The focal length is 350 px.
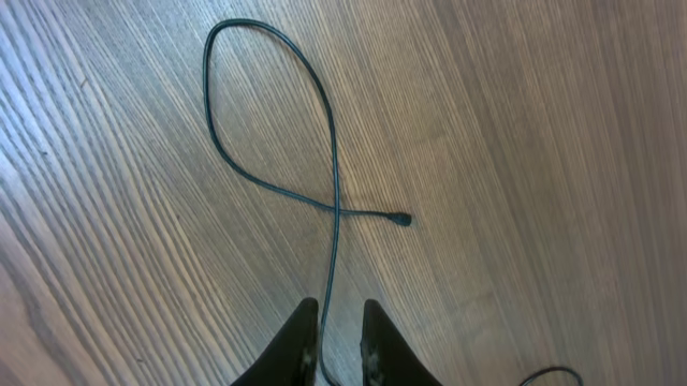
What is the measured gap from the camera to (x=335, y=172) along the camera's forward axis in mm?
277

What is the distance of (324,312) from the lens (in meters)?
0.298

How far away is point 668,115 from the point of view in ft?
1.163

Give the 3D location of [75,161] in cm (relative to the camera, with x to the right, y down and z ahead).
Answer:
(-18.1, -2.2, 23.1)

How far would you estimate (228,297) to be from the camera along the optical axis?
0.275 metres

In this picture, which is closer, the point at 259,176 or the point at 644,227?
the point at 259,176

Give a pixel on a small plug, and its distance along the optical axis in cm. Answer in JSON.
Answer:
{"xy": [403, 219], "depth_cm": 29.9}

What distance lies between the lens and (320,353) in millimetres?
304

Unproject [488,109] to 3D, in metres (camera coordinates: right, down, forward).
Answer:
(0.126, -0.073, 0.302)

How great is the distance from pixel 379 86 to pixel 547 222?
217 millimetres

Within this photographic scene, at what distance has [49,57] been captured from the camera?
21.7cm

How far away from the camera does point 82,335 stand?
0.831 feet

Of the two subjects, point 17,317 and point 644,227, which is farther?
point 644,227

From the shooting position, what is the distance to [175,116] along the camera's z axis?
0.241m

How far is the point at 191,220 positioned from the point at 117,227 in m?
0.050

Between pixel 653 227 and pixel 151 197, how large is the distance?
497 millimetres

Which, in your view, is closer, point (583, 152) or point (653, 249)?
point (583, 152)

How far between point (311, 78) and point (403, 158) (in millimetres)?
97
